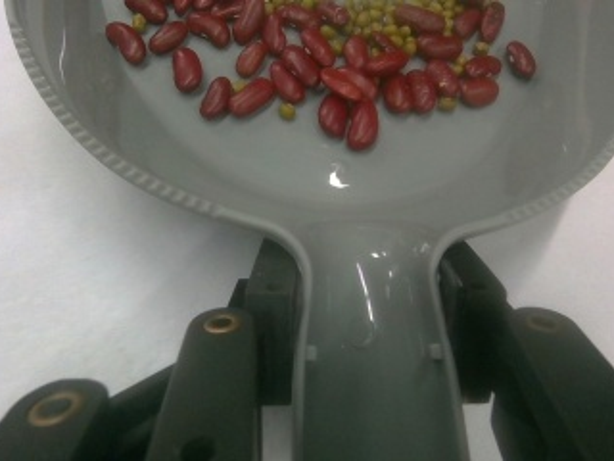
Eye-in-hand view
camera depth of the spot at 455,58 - 137mm
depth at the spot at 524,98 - 131mm
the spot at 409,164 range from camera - 118mm
